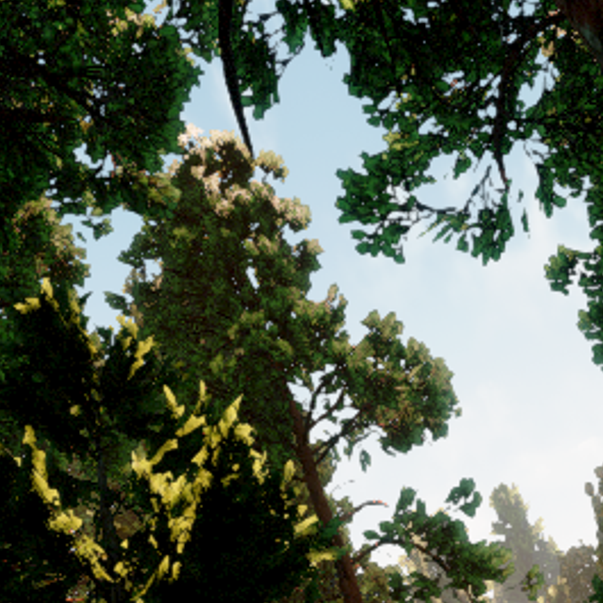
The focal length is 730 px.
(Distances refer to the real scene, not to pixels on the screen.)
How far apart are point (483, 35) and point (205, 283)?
61.7 feet

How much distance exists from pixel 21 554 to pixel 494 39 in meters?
9.10

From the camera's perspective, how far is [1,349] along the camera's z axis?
946 cm

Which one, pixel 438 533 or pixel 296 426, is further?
pixel 296 426

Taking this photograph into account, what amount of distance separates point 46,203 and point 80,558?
1752 cm

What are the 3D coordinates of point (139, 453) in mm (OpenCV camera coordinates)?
(-5354, 5468, 26414)

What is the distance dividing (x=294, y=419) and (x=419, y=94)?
15.7 meters

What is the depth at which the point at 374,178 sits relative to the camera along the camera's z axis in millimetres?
9934

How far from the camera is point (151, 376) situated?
77.4 ft

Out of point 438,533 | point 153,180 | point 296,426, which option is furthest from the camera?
point 296,426

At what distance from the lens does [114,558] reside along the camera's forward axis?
8295mm

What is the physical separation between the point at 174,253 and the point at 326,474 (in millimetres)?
20754

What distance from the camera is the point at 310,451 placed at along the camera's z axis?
23288mm

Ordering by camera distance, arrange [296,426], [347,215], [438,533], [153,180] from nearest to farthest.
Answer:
1. [347,215]
2. [153,180]
3. [438,533]
4. [296,426]

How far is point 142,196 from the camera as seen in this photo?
57.0 ft

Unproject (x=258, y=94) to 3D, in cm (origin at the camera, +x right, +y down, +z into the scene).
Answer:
(-40, -247, 1037)

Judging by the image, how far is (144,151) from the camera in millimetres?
15912

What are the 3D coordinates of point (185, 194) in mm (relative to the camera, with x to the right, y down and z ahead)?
(-3613, -3295, 28028)

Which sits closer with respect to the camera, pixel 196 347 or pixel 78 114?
pixel 78 114

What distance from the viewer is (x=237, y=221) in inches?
985

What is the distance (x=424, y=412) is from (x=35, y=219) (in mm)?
12761

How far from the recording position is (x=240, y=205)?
2462 centimetres
